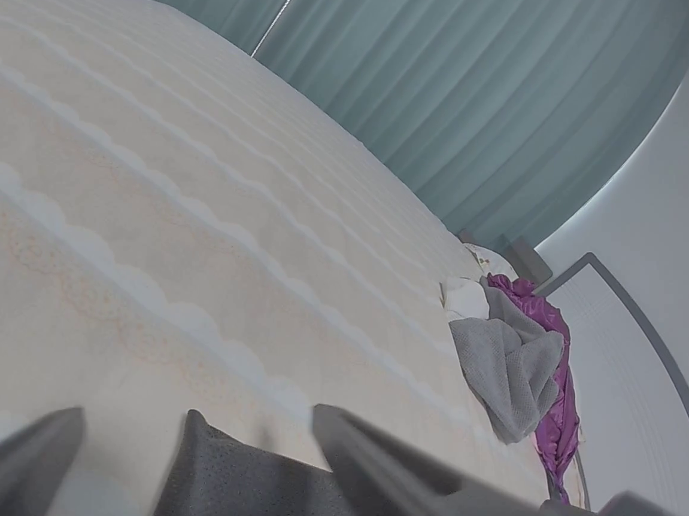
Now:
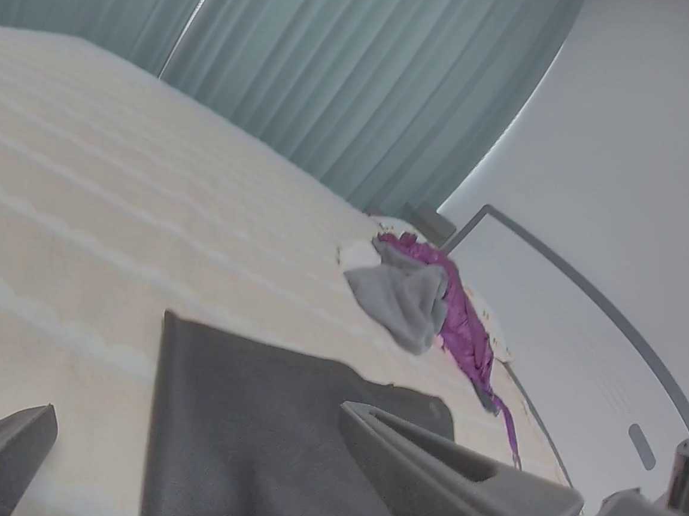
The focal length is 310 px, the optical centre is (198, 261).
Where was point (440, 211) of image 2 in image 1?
[538, 250]
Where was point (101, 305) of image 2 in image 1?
[70, 382]
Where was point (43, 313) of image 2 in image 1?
out of view
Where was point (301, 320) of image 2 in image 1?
[400, 405]
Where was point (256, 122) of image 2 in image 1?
[353, 117]
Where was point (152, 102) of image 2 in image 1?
[240, 75]
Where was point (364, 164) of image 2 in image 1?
[465, 182]
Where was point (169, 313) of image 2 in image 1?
[197, 418]
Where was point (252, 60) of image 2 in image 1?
[355, 48]
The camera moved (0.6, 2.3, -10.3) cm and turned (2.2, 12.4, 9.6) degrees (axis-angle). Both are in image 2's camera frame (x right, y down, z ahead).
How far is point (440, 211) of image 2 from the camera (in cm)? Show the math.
Same point in image 1: (538, 250)
Lens distortion: too large to triangulate
Depth by eye ≈ 153.0 cm
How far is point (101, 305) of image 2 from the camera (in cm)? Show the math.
Same point in image 1: (70, 382)
Lens distortion: too large to triangulate
Depth by eye ≈ 18.3 cm
